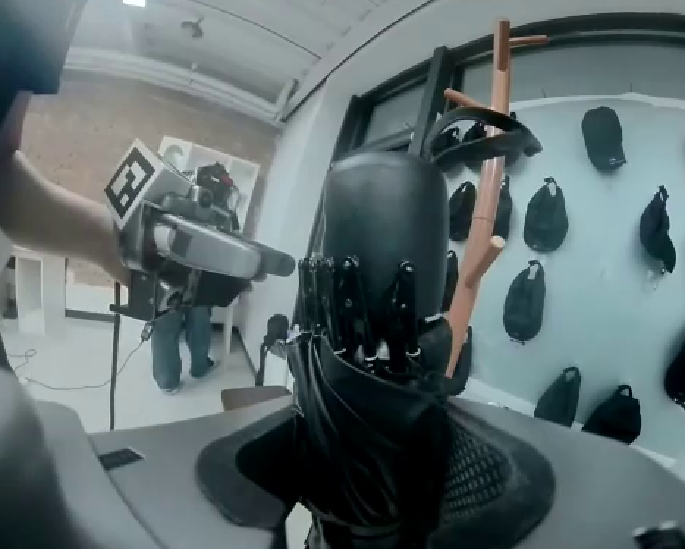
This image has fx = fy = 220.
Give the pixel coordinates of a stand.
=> 492,188
